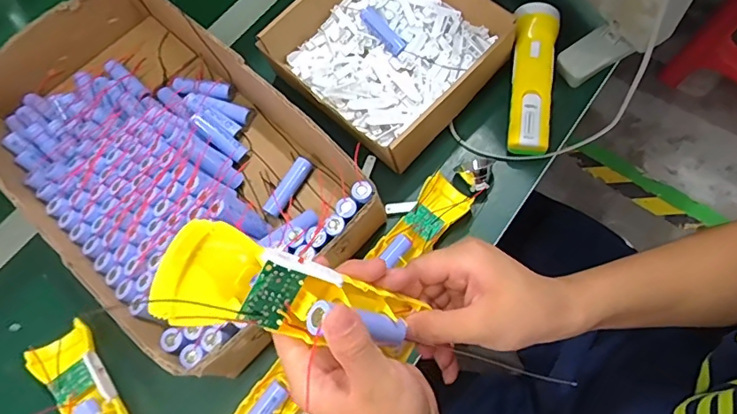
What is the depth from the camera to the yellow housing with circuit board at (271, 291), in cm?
28.3
